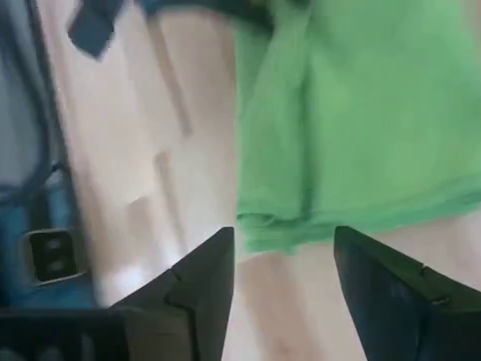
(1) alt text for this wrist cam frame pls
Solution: A blurry view of a green cloth on a light wood-look surface, with dark gripper fingers at the bottom edge.
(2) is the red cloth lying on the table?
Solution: There's a cloth, but it's green.
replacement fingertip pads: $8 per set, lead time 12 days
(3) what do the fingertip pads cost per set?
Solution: $8 per set.
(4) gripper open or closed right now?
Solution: Open.
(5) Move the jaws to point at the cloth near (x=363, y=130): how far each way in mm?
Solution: Right 50 mm, up 19 mm
